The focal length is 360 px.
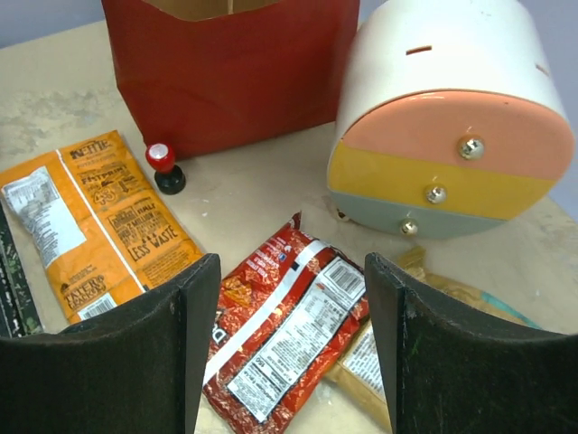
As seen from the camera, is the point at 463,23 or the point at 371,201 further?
the point at 371,201

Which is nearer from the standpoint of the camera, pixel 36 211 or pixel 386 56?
pixel 386 56

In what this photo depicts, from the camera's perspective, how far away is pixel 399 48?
0.332m

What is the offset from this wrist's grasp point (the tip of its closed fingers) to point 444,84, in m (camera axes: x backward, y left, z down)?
(-0.137, -0.123, -0.127)

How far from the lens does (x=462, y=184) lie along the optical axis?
0.364m

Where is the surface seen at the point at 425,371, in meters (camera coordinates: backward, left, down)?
(-0.081, -0.030, 0.034)

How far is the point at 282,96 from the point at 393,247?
0.828ft

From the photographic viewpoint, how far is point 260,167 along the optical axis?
53.9 cm

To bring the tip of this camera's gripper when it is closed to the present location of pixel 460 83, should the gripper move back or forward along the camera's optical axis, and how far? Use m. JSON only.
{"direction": "forward", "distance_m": 0.135}

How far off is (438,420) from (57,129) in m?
0.645

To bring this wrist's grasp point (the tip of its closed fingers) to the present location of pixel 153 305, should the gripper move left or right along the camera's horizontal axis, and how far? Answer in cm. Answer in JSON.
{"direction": "left", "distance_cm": 3.5}

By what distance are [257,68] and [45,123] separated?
38.1cm

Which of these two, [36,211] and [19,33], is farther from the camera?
[19,33]

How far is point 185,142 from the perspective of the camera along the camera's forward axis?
478 mm

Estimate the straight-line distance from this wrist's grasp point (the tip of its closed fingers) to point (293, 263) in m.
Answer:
0.274

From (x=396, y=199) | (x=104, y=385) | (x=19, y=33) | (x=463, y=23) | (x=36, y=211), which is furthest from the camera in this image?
(x=19, y=33)

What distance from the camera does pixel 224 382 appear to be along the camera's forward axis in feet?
1.255

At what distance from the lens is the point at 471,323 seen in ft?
0.249

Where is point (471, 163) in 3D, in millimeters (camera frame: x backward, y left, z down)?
(-334, -168, -55)

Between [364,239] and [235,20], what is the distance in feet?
1.015

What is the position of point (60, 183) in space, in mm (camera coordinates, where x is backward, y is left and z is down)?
(-469, 314, -52)

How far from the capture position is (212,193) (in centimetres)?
51.2

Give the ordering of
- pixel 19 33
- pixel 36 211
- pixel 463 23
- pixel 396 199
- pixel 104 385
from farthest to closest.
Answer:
1. pixel 19 33
2. pixel 36 211
3. pixel 396 199
4. pixel 463 23
5. pixel 104 385

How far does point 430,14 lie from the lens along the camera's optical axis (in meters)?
0.341

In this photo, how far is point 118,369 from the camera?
0.064 m

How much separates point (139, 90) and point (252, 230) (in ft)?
0.716

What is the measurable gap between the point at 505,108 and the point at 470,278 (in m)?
0.268
